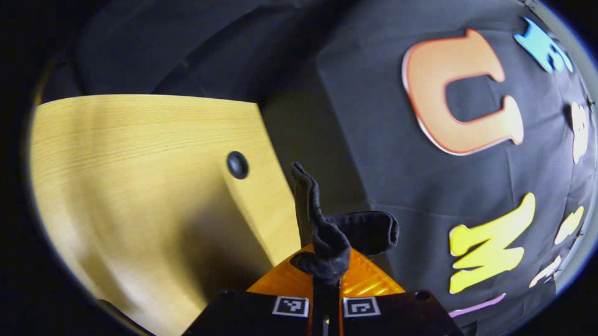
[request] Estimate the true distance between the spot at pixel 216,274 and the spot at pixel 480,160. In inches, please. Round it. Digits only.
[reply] 23
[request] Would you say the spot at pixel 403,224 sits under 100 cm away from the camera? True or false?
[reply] true
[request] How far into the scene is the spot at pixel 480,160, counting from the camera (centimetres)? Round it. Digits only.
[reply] 31
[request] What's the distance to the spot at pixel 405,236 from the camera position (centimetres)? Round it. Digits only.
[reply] 41
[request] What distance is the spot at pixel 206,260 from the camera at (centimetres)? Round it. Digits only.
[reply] 23
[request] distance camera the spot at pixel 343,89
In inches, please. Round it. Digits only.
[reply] 15
